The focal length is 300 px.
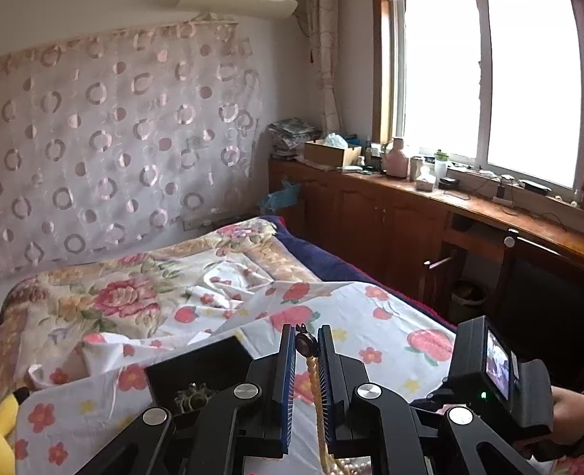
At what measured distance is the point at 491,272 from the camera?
1.41 m

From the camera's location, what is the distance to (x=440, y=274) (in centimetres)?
111.8

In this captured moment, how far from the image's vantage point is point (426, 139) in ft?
5.91

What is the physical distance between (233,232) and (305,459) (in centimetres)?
127.5

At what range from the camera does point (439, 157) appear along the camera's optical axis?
152.4 cm

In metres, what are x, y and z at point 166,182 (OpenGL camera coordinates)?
(-0.884, 0.396, -1.938)

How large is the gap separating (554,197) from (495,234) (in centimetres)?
47.6

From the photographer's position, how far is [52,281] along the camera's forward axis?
37.99 inches

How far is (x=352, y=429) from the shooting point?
0.07m

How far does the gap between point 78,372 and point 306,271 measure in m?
0.88

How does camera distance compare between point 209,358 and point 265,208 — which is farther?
point 265,208

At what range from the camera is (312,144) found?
1.95m

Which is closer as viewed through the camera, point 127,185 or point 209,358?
point 209,358

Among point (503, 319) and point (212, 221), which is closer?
point (503, 319)

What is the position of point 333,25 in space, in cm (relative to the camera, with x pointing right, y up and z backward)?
(28.8, 164.3, -183.5)

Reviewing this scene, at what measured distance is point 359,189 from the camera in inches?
66.33

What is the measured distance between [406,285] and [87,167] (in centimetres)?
209.5
